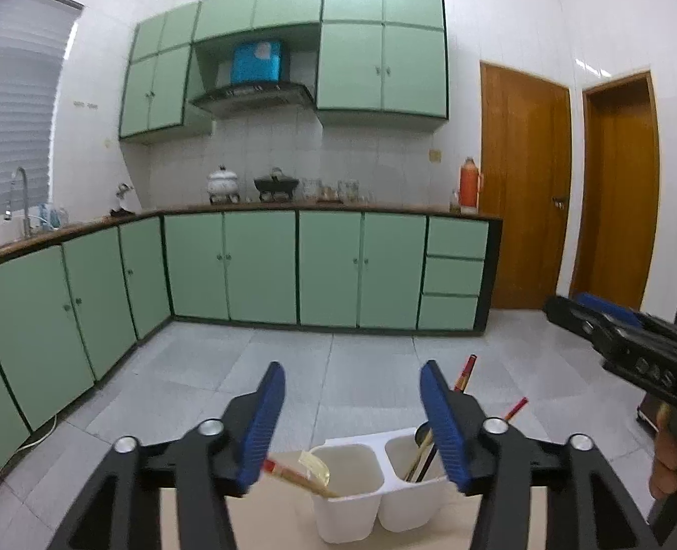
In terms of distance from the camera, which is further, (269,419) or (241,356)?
(241,356)

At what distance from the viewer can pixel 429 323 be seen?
1838mm

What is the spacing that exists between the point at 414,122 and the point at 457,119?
0.477 meters

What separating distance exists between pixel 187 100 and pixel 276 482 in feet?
7.277

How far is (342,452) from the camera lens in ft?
0.931

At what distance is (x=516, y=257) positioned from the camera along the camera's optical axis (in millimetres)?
2228

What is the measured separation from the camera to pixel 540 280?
225.9 cm

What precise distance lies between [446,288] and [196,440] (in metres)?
1.828

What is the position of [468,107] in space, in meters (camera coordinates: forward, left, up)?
(1.936, -0.964, 1.282)

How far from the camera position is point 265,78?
5.656 feet

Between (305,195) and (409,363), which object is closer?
(409,363)

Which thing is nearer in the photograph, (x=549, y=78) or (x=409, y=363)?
(x=409, y=363)

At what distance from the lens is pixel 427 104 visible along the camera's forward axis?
1.572m

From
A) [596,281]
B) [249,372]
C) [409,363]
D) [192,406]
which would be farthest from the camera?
[596,281]

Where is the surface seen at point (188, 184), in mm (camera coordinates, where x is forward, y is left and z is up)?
(2243, 1229, 749)

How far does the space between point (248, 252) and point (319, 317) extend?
59.1 cm

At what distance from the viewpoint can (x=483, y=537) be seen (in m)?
0.045

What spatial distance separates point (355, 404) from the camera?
4.134 feet

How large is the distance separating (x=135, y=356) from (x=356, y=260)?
1449 millimetres

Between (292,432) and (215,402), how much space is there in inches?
15.52

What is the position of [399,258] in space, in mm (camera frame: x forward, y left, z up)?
(1744, -350, 94)

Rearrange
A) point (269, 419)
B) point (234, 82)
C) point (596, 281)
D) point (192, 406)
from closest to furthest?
point (269, 419)
point (192, 406)
point (234, 82)
point (596, 281)

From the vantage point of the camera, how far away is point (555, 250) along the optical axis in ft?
7.135
